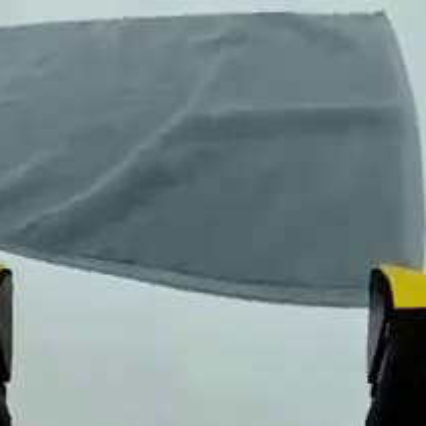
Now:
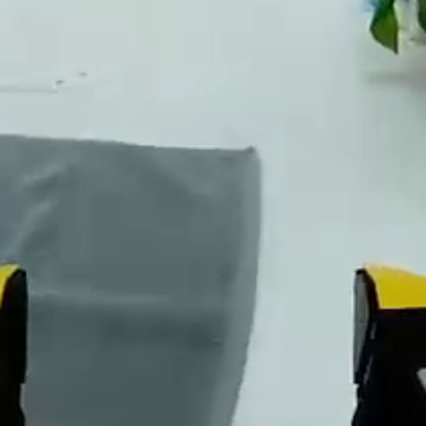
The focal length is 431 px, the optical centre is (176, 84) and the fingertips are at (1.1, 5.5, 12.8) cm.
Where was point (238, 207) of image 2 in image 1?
[383, 49]
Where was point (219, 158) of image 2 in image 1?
[357, 19]
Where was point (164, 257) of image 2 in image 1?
[337, 79]
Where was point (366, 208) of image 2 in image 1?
out of view
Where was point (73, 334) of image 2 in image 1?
[277, 134]
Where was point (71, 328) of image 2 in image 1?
[274, 131]
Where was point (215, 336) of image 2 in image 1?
[393, 124]
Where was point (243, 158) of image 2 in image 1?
[376, 19]
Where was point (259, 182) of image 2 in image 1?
[394, 34]
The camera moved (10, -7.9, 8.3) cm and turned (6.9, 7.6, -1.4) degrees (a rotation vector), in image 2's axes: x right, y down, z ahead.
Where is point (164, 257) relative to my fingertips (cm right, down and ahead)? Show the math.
Match in image 1: (337, 79)
Lens distortion: too large to triangulate
Depth: about 28.6 cm
Right of the camera: about -0.8 cm
Down from the camera: about 12.2 cm
From the fingertips = (right, down, depth) - fingertips = (-0.8, 12.2, 28.6) - (1.1, 5.5, 12.8) = (-1.9, 6.7, 15.8) cm
Would closing now pinch that exact spot? no
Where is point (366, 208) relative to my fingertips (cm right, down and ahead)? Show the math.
Match in image 1: out of view, so can't triangulate
Depth: about 30.1 cm
Right of the camera: about 14.8 cm
Down from the camera: about 9.7 cm
From the fingertips = (right, down, depth) - fingertips = (14.8, 9.7, 30.1) - (1.1, 5.5, 12.8) = (13.7, 4.2, 17.3) cm
Would closing now pinch that exact spot? no
